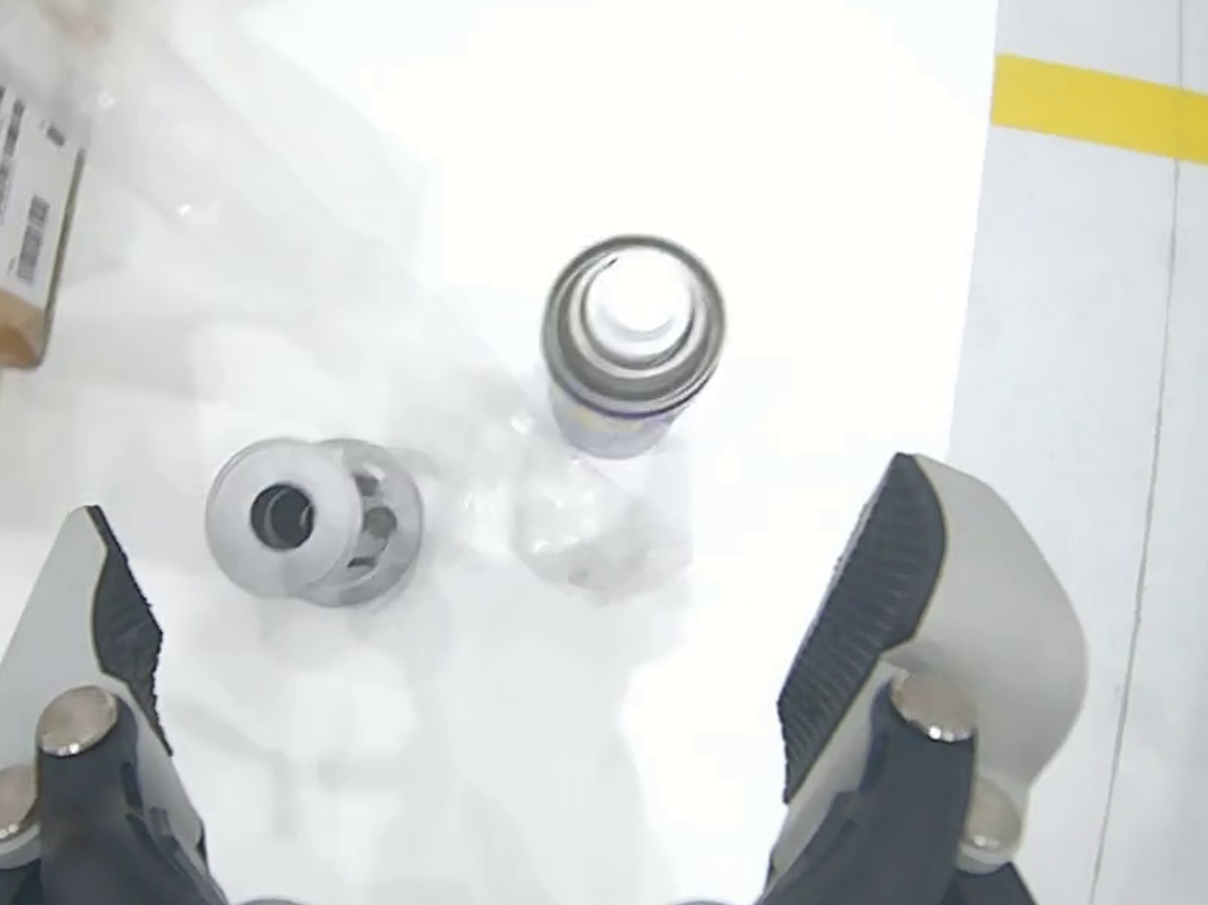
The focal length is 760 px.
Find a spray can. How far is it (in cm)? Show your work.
Position in the image: (637, 314)
Edge pixels: (546, 358), (725, 330)
Apparent size = sqrt((725 - 546)^2 + (358 - 330)^2) = 181 px
Physical size ≈ 4.3 cm
Depth = focal length * physical size / apparent size = 760 * 4.3 / 181 = 18.1 cm
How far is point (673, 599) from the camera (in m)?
0.263
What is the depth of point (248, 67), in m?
0.296
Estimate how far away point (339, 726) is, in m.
0.269
